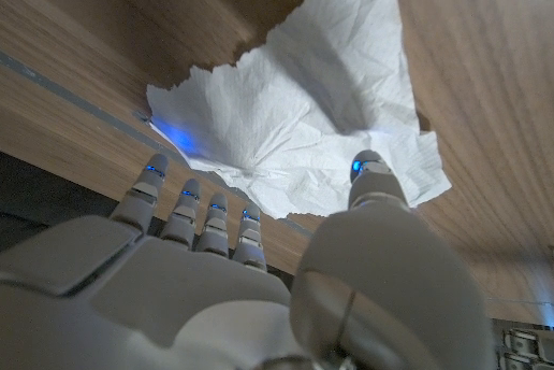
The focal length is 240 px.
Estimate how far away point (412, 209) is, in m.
0.23
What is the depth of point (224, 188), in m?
0.28
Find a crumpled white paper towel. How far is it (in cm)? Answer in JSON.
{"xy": [291, 108], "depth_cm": 15.4}
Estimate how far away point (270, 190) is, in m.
0.26
